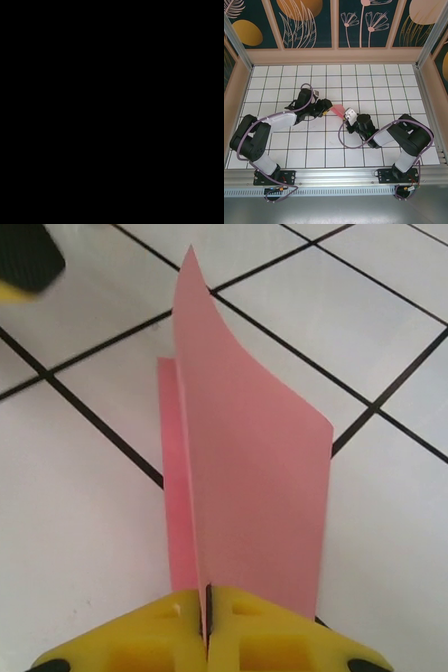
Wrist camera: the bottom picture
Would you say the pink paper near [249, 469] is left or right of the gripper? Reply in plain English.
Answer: For alignment with the pink paper near [249, 469], the direction of travel is right.
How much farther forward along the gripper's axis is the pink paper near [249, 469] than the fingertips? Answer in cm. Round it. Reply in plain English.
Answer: Moving straight along its axis, the tool tip reaches the level of the pink paper near [249, 469] after 7 centimetres.
